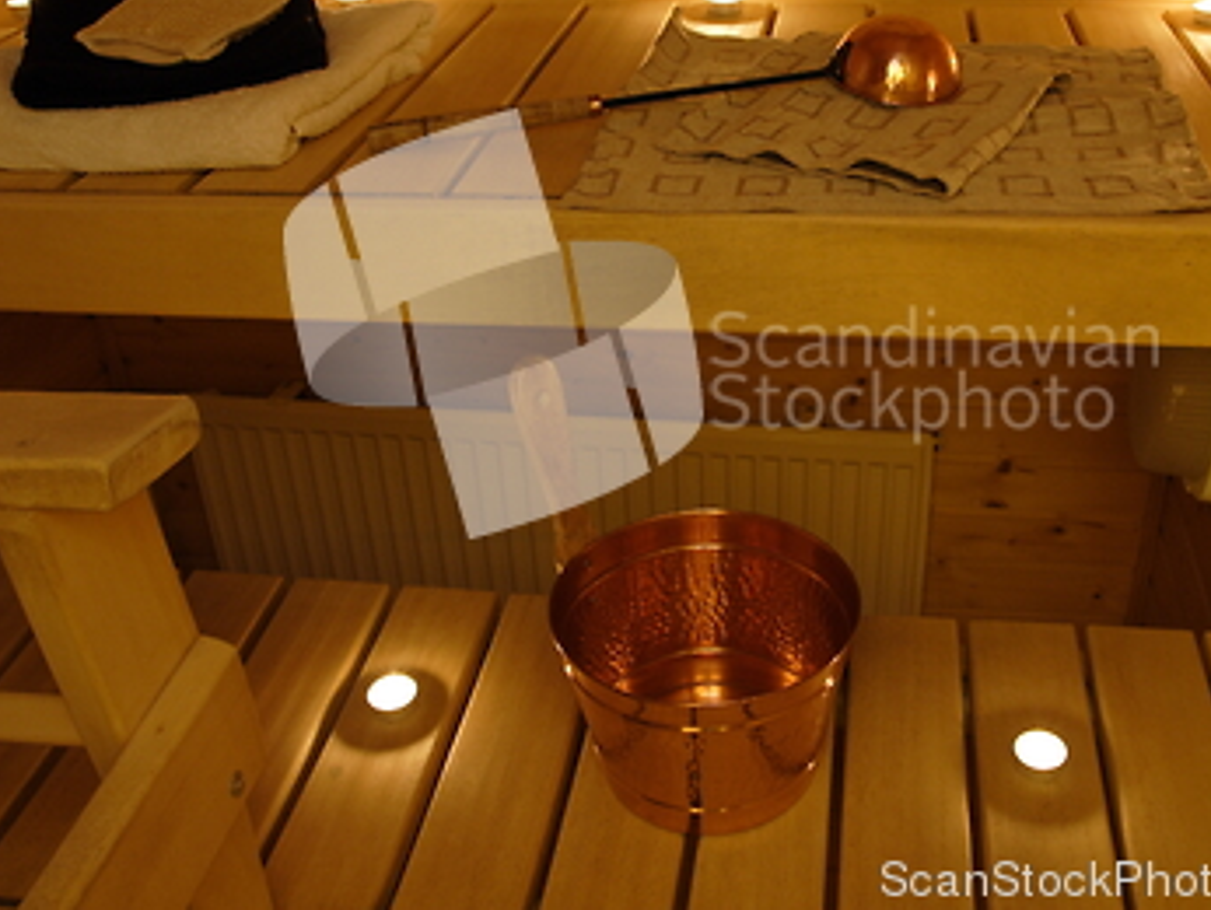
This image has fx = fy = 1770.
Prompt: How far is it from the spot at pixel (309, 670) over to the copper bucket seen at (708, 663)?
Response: It's about 0.37 m.

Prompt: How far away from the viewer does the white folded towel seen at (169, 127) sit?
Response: Roughly 1.56 m.

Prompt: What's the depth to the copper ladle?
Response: Close to 1.65 m.

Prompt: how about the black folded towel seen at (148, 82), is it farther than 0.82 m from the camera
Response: yes

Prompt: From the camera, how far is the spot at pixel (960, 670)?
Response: Close to 1.65 m.

